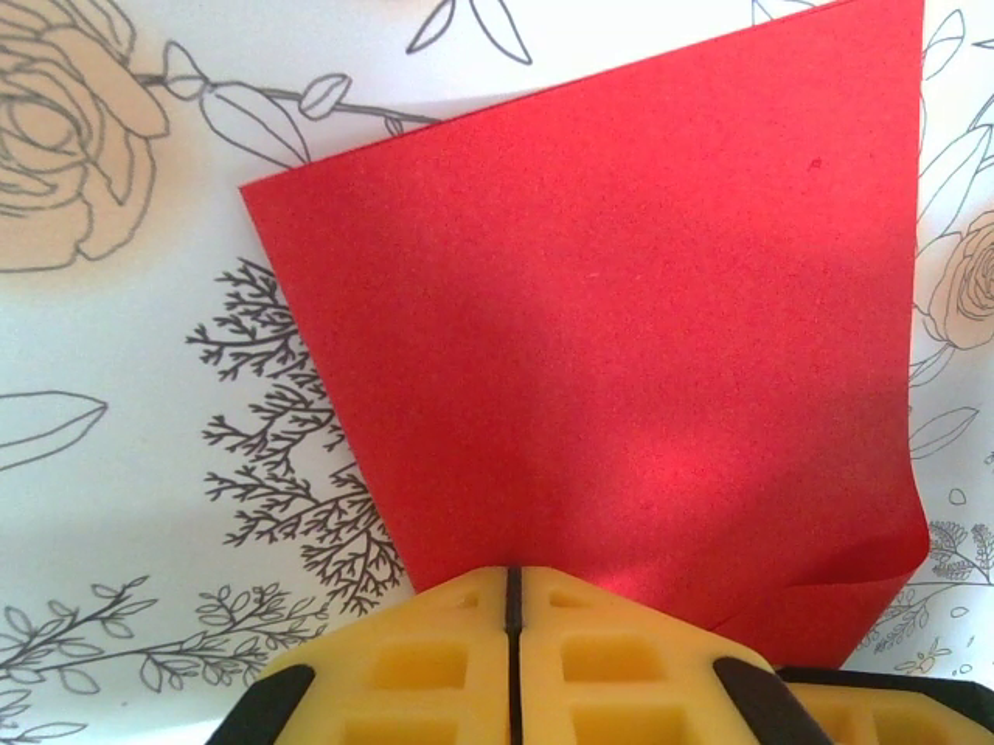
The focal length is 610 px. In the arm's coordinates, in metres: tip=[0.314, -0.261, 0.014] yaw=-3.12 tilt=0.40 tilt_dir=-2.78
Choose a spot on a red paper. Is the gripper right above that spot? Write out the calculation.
Red paper: pixel (601, 309)
Going straight down, the gripper lands at: (512, 592)
Gap right in the image ~ 0.014 m
Gap up in the image ~ 0.044 m
Image right, in the arm's axes = (cos(yaw), sin(yaw)) = (cos(-3.12), sin(-3.12)) = (-1.000, -0.022)
Image up, in the arm's axes = (-sin(yaw), cos(yaw)) = (0.022, -1.000)
Move = gap right * image right + gap up * image up = 0.014 * (-1.000, -0.022) + 0.044 * (0.022, -1.000) = (-0.013, -0.044) m
Goal = tip + move = (0.314, -0.261) + (-0.013, -0.044) = (0.301, -0.305) m
Length of the move = sqrt((-0.013)**2 + (-0.044)**2) = 0.046 m
Lined up (within 0.02 m)? 0.046 >= 0.02, so no
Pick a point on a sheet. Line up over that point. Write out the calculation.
Sheet: pixel (177, 497)
Going straight down, the gripper lands at: (512, 592)
Gap right in the image ~ -0.042 m
Gap up in the image ~ 0.026 m
Image right, in the arm's axes = (cos(yaw), sin(yaw)) = (cos(-3.12), sin(-3.12)) = (-1.000, -0.022)
Image up, in the arm's axes = (-sin(yaw), cos(yaw)) = (0.022, -1.000)
Move = gap right * image right + gap up * image up = -0.042 * (-1.000, -0.022) + 0.026 * (0.022, -1.000) = (0.043, -0.025) m
Goal = tip + move = (0.314, -0.261) + (0.043, -0.025) = (0.357, -0.286) m
Length of the move = sqrt(0.043**2 + (-0.025)**2) = 0.050 m
Already lined up (within 0.02 m)? 0.050 >= 0.02, so no
